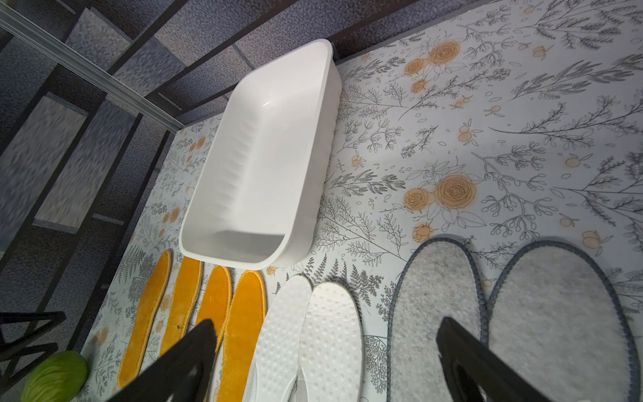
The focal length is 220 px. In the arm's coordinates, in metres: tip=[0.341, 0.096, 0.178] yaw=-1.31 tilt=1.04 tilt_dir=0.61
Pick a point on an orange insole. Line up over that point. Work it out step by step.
Orange insole: pixel (246, 314)
Spot straight below the gripper: (408, 330)
Offset right in the picture ≈ -0.225 m
Offset up in the picture ≈ 0.017 m
Picture right, in the arm's axes = (cos(yaw), sin(yaw)) = (cos(-1.31), sin(-1.31)) = (0.258, -0.966)
Picture up, in the arm's axes = (-sin(yaw), cos(yaw)) = (0.966, 0.258)
Move = offset right × picture right + offset up × picture up = -0.225 × (0.258, -0.966) + 0.017 × (0.966, 0.258) = (-0.042, 0.222) m
Goal = tip + move = (0.341, 0.096) + (-0.042, 0.222) = (0.299, 0.318) m
Distance to move = √((-0.042)² + 0.222²) = 0.226 m
Lined up before the move (within 0.02 m)? 0.226 ≥ 0.02, so no
